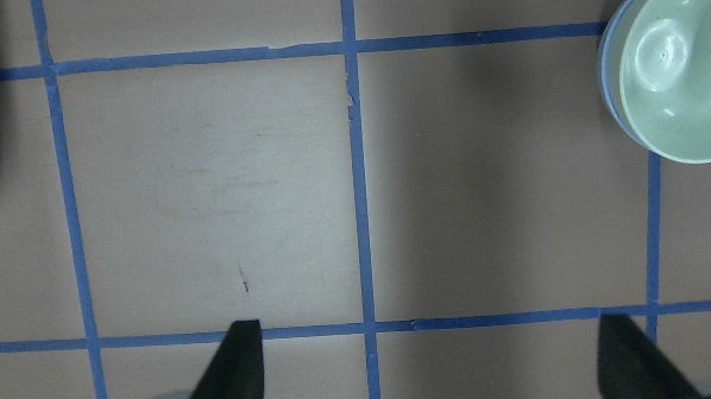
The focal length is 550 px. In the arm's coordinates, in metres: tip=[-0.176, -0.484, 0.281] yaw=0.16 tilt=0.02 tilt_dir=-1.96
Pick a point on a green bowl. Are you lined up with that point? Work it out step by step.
Green bowl: pixel (696, 57)
Spot straight below the gripper: (404, 156)
Offset right in the picture ~ 0.227 m
Offset up in the picture ~ 0.075 m
Picture right, in the arm's axes = (cos(yaw), sin(yaw)) = (cos(0.16), sin(0.16)) = (0.987, 0.159)
Picture up, in the arm's axes = (-sin(yaw), cos(yaw)) = (-0.159, 0.987)
Move = offset right * picture right + offset up * picture up = 0.227 * (0.987, 0.159) + 0.075 * (-0.159, 0.987) = (0.212, 0.110) m
Goal = tip + move = (-0.176, -0.484) + (0.212, 0.110) = (0.036, -0.374) m
Distance to move = sqrt(0.212**2 + 0.110**2) = 0.239 m
Lined up (within 0.02 m)? 0.239 >= 0.02, so no
